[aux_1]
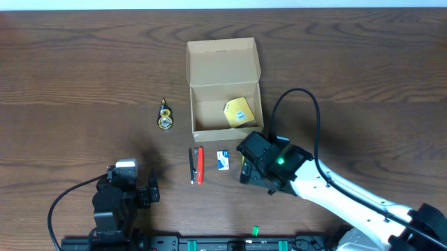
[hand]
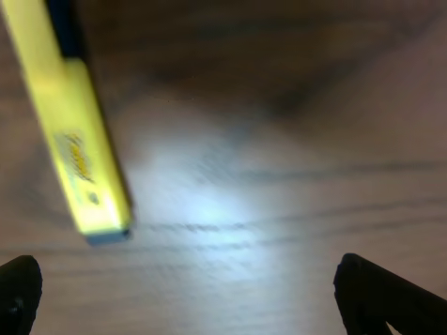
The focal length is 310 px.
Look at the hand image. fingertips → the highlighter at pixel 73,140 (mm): 73
